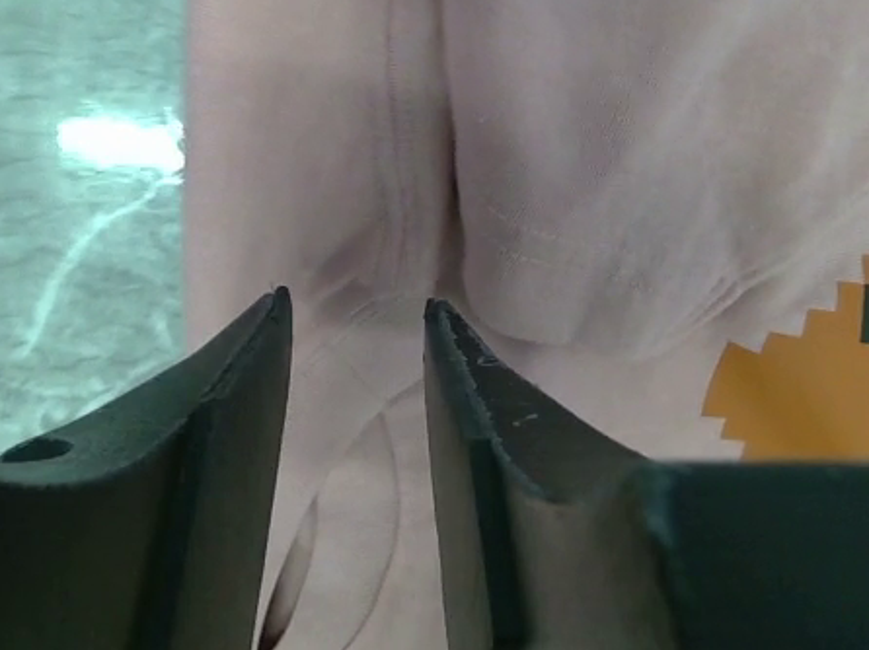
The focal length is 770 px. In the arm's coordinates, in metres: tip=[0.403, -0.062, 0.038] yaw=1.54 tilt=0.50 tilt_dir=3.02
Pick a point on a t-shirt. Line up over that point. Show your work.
T-shirt: at (612, 51)
Where the gripper would land: (356, 263)
Gap right in the picture ~ 0.048 m
Gap up in the picture ~ 0.050 m
Picture right, in the arm's axes = (cos(yaw), sin(yaw)) = (cos(1.54), sin(1.54)) = (0.031, 1.000)
Picture up, in the arm's axes = (-sin(yaw), cos(yaw)) = (-1.000, 0.031)
Move = gap right * picture right + gap up * picture up = 0.048 * (0.031, 1.000) + 0.050 * (-1.000, 0.031) = (-0.049, 0.050) m
Goal = tip + move = (0.403, -0.062) + (-0.049, 0.050) = (0.354, -0.012) m
Length of the move = sqrt((-0.049)**2 + 0.050**2) = 0.070 m
Already lined up (within 0.02 m)? 0.070 >= 0.02, so no
